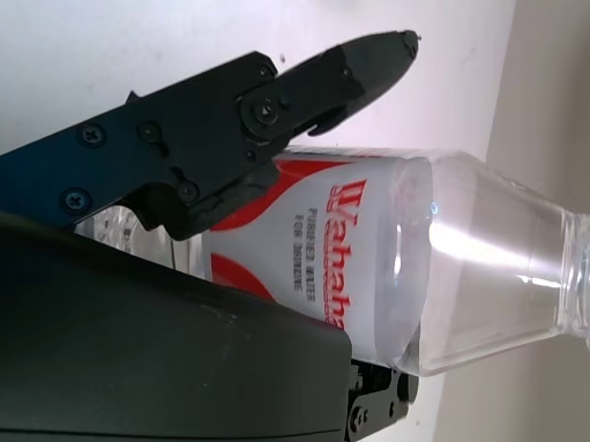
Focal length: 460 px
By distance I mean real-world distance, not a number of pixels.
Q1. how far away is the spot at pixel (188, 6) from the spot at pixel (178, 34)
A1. 14 mm

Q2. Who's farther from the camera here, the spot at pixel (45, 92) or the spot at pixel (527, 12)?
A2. The spot at pixel (527, 12)

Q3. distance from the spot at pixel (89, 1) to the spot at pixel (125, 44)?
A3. 18 mm

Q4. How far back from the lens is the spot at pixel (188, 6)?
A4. 189 mm

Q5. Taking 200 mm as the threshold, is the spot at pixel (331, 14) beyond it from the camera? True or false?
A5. True

